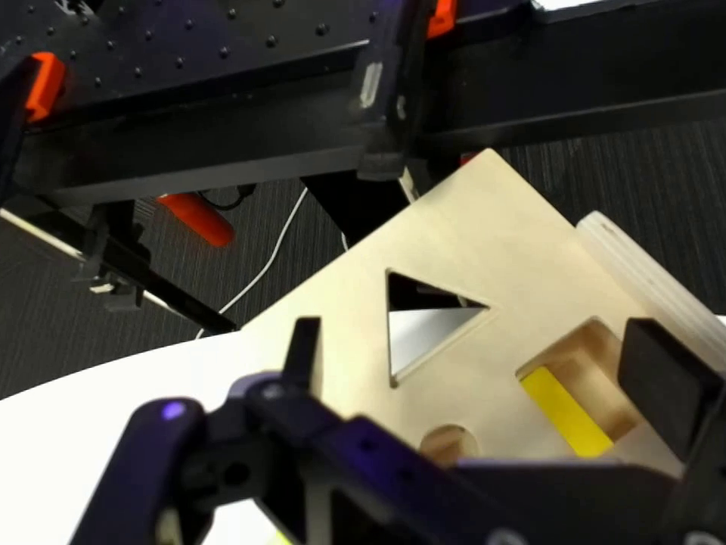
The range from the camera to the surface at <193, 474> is 10.4 centimeters.
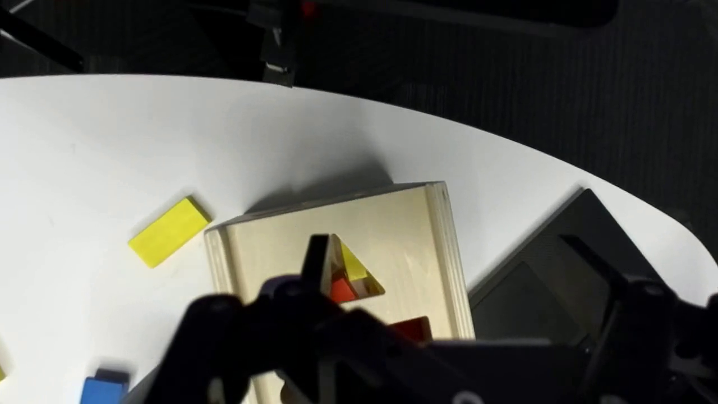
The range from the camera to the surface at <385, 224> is 24.6 centimeters.
